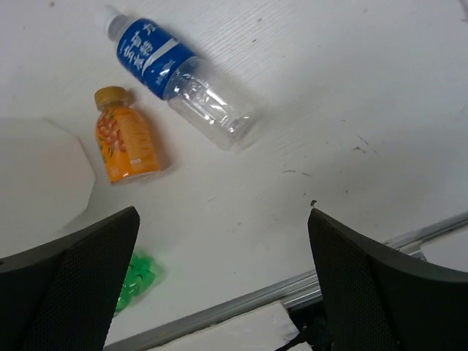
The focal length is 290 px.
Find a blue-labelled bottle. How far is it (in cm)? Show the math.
Location: (179, 77)
Edges: (155, 94), (191, 50)
Span in pixels = √((191 − 155)² + (94 − 50)²) = 57 px
Real span ≈ 6.2 cm
Depth = focal length × real span / span in pixels = 290 × 6.2 / 57 = 31.5 cm
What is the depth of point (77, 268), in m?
0.093
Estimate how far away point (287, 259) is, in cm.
40.6
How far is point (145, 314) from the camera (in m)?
0.493
